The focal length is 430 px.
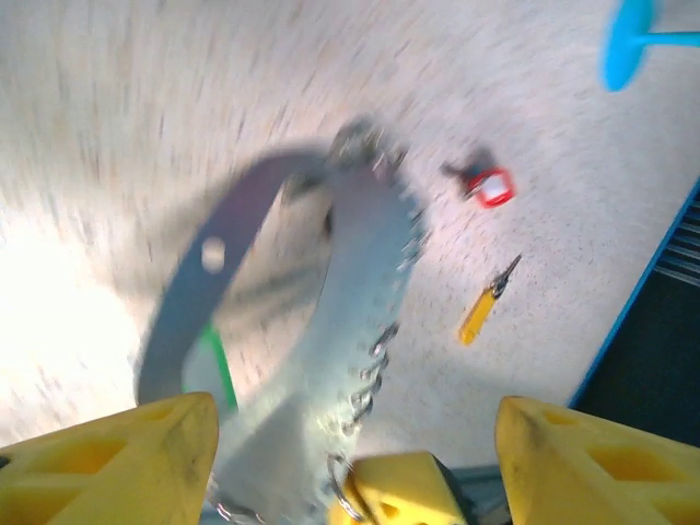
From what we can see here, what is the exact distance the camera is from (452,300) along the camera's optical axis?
0.986ft

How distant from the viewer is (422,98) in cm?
21.3

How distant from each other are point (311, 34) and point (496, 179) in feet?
0.453

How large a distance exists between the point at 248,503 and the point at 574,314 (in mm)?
441

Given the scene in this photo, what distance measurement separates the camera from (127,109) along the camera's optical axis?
0.136 metres

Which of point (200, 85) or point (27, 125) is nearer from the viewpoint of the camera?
point (27, 125)

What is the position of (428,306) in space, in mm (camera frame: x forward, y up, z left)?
(285, -30, -52)

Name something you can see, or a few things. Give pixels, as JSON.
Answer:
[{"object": "keyring", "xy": [494, 188]}]

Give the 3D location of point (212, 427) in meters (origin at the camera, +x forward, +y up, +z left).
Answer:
(0.093, -0.036, 0.030)

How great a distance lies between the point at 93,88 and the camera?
5.06 inches

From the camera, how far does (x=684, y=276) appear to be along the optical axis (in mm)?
611

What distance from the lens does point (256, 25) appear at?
0.151 metres

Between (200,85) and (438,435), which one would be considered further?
(438,435)

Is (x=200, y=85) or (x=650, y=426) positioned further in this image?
(x=650, y=426)

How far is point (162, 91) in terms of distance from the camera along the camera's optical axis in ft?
0.461

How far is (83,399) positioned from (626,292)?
0.622m

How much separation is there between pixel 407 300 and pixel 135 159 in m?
0.176

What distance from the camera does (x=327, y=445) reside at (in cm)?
14.3
